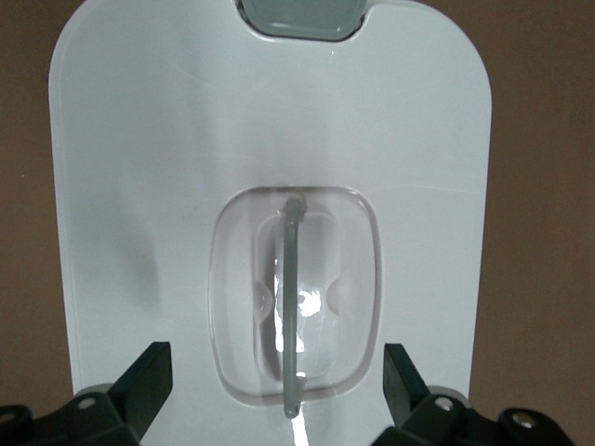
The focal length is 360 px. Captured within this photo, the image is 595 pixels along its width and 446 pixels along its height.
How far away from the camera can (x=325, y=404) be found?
0.216 metres

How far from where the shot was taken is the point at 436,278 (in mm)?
217

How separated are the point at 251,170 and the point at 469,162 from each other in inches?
4.97

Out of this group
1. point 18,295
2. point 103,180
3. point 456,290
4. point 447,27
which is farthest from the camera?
point 18,295

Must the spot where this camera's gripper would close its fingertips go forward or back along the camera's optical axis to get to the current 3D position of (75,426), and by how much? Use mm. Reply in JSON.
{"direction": "back", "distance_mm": 70}

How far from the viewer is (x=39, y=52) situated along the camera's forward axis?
0.280 metres

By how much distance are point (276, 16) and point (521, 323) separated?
423 millimetres

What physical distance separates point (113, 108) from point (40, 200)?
0.180 metres

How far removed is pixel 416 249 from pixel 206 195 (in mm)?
124

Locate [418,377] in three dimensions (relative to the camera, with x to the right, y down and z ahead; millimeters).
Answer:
(40, 51, 121)

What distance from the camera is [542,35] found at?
374 mm

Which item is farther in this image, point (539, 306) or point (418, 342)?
point (539, 306)

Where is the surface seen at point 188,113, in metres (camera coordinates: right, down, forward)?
(-0.055, -0.056, 0.176)

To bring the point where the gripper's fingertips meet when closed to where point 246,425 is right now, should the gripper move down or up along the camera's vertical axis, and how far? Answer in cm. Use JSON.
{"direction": "down", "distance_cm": 5.3}

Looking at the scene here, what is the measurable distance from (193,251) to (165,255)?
0.014 metres

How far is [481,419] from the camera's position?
0.105 meters

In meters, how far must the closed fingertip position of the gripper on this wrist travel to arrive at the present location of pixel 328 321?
0.053

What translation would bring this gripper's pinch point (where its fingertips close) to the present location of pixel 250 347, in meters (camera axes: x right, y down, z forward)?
(-0.018, 0.006, 0.039)

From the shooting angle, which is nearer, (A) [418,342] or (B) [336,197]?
(B) [336,197]

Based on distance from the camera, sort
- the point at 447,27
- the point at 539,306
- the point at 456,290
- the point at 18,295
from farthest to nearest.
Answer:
the point at 539,306, the point at 18,295, the point at 456,290, the point at 447,27

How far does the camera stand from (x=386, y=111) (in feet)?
0.644

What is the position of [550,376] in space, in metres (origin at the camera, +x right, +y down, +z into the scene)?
(0.308, 0.185, 0.440)

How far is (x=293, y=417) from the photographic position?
21.2 centimetres

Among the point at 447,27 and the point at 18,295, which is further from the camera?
the point at 18,295

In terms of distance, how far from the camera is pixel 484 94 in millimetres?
205

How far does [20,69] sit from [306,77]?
0.246m

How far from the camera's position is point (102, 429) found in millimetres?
88
